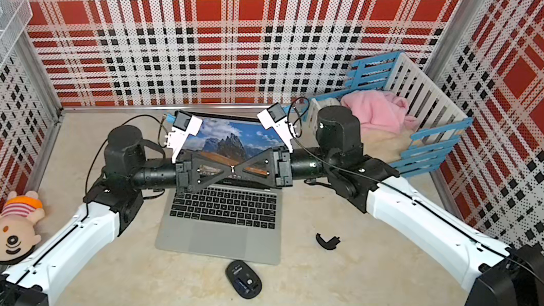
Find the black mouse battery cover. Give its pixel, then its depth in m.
(330, 244), 0.937 m
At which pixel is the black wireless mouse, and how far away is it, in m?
(247, 284), 0.846 m
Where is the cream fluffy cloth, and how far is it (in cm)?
(384, 145), 103.1 cm
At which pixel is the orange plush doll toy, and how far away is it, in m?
(12, 236), 0.867 m
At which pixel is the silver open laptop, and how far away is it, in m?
(242, 221), 0.970 m
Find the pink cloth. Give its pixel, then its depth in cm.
(383, 112), 102.1 cm
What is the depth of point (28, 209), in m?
0.936
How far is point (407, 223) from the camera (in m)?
0.530
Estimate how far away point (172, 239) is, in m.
0.954
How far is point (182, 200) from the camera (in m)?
1.010
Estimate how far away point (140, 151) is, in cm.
62.8
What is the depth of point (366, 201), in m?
0.585
